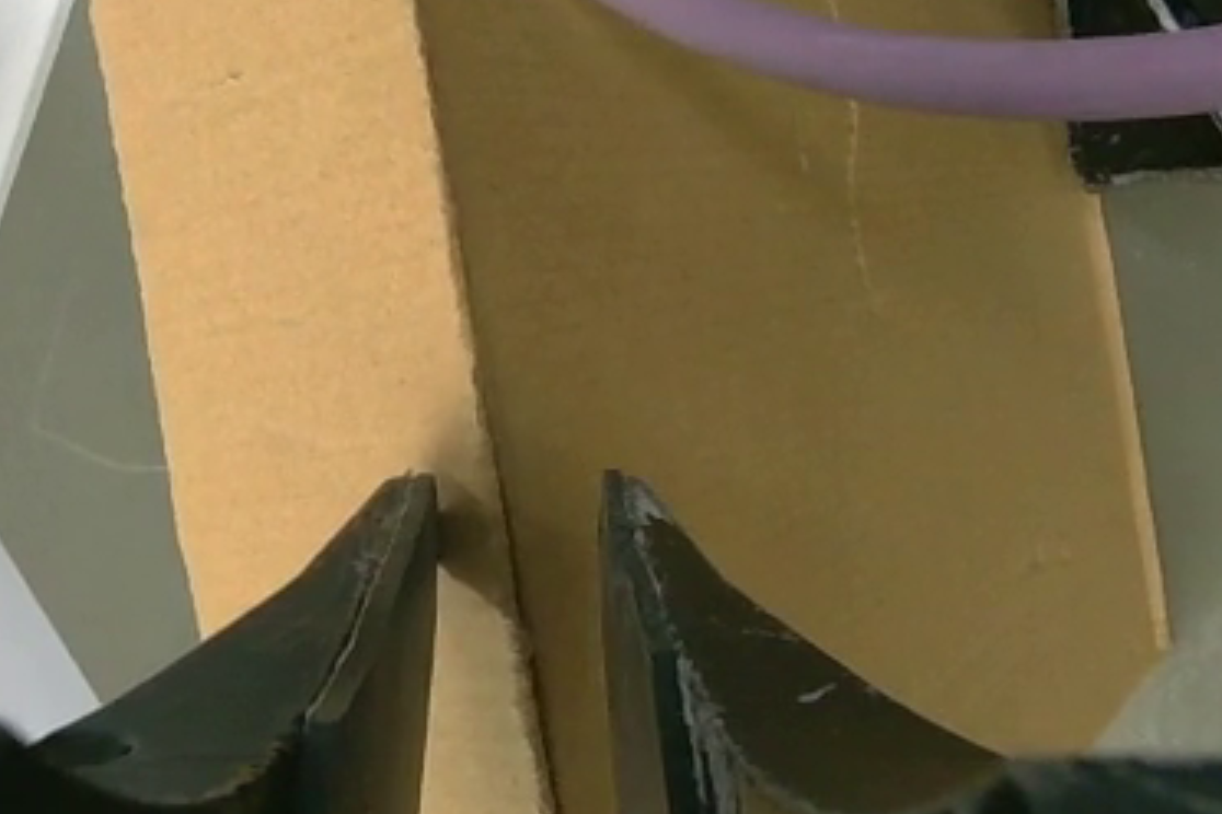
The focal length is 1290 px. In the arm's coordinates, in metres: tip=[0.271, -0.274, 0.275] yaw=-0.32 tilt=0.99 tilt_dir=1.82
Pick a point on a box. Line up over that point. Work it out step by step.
Box: at (471, 231)
Where the gripper would land: (1052, 367)
Error right in the picture ≈ -0.016 m
Error up in the picture ≈ 0.033 m
Picture right, in the arm's axes = (cos(yaw), sin(yaw)) = (cos(-0.32), sin(-0.32)) = (0.949, -0.315)
Picture up, in the arm's axes = (-sin(yaw), cos(yaw)) = (0.315, 0.949)
Move = error right × picture right + error up × picture up = -0.016 × (0.949, -0.315) + 0.033 × (0.315, 0.949) = (-0.005, 0.036) m
Goal = tip + move = (0.271, -0.274) + (-0.005, 0.036) = (0.266, -0.238) m
Length of the move = √((-0.005)² + 0.036²) = 0.036 m
Already lined up (within 0.02 m)? 0.036 ≥ 0.02, so no
